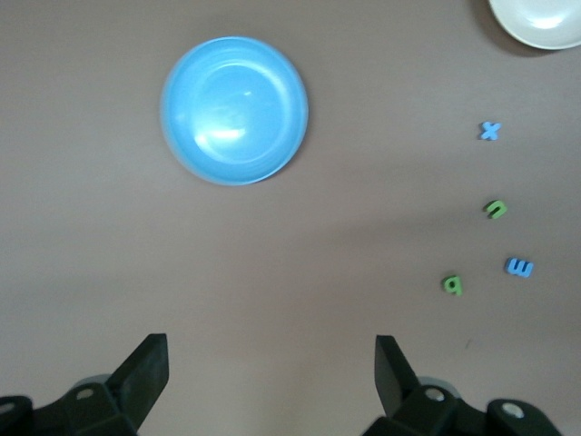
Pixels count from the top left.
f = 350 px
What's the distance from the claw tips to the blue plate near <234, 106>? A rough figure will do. The distance from the fingertips to the blue plate near <234, 106> is 42 cm.
